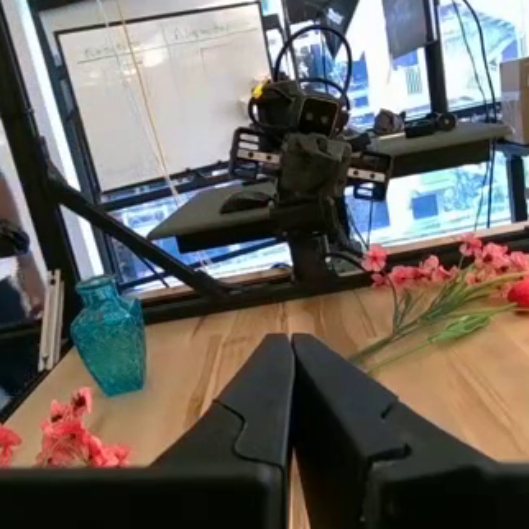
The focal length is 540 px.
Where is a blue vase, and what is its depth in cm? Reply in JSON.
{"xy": [109, 339], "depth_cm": 57.0}
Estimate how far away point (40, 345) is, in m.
0.789
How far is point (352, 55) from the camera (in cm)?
327.8
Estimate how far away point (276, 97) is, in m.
0.640
